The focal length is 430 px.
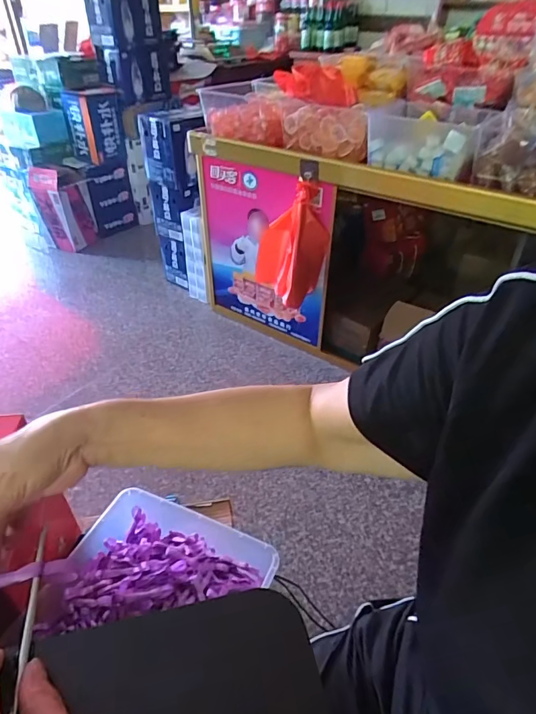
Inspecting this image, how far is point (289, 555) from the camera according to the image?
1113 mm

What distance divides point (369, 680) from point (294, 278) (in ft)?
3.979

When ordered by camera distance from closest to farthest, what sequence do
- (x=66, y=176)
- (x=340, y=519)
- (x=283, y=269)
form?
(x=340, y=519) < (x=283, y=269) < (x=66, y=176)

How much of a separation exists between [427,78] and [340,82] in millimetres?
284

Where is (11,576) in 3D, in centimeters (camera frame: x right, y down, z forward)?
(-17.7, 15.2, 30.1)

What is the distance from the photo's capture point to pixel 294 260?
4.789ft

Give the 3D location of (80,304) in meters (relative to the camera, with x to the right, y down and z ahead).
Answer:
(-0.941, -0.261, 2.181)

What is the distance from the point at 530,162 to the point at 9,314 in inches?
85.00

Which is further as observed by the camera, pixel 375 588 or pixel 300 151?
pixel 300 151

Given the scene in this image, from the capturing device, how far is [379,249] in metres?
2.093

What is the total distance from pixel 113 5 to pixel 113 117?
21.03 inches

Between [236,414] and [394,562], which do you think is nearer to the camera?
[236,414]

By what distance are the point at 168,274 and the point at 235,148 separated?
92.3 cm

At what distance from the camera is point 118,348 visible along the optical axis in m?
1.857

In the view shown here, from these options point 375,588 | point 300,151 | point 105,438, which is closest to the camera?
point 105,438

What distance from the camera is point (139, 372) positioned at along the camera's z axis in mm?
1739

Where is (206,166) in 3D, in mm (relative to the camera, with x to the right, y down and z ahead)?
(-231, -715, 1634)

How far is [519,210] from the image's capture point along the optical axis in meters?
1.114

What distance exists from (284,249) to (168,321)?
29.96 inches

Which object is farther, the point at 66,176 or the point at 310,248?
the point at 66,176

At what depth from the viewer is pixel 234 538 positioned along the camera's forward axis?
28.50 inches

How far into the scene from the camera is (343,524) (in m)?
1.188

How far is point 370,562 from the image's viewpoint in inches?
43.60
